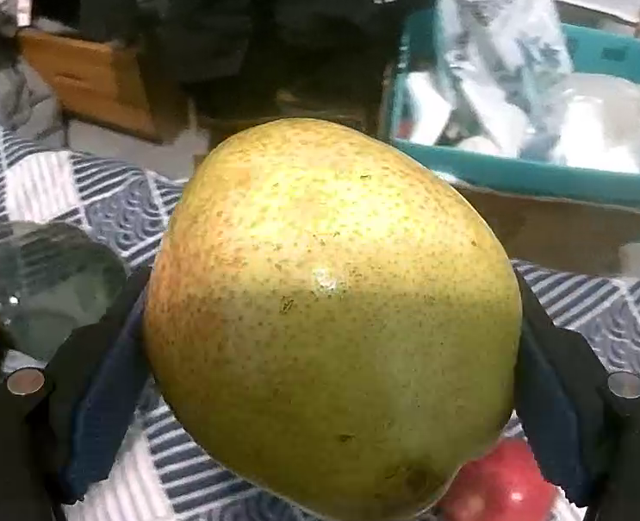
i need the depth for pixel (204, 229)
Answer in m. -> 0.094m.
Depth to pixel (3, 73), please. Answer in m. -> 0.862m.
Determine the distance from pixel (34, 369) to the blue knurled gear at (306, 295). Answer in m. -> I can't find the blue knurled gear in this picture.
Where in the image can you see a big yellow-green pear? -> (335, 316)
